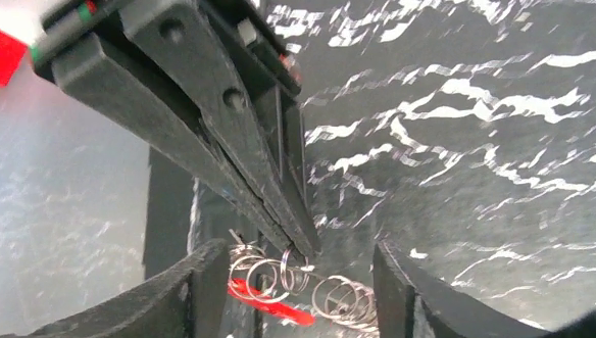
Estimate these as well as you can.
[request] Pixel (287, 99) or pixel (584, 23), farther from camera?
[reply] pixel (584, 23)
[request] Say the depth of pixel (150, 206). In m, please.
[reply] roughly 0.456 meters
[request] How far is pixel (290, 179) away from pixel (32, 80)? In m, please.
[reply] roughly 0.543 meters
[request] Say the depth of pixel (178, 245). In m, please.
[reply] roughly 0.427 meters
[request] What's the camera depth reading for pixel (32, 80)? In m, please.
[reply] roughly 0.601 meters
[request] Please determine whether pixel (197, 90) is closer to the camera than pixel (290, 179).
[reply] yep
